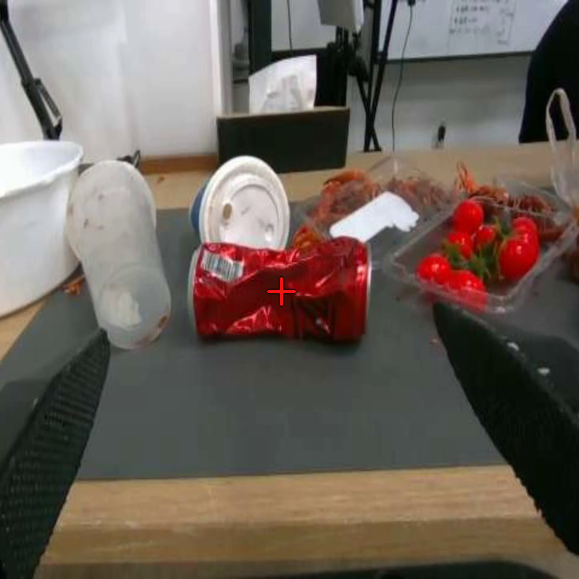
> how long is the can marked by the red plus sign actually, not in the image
around 0.126 metres
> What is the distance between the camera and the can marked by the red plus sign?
Estimated at 0.296 metres.
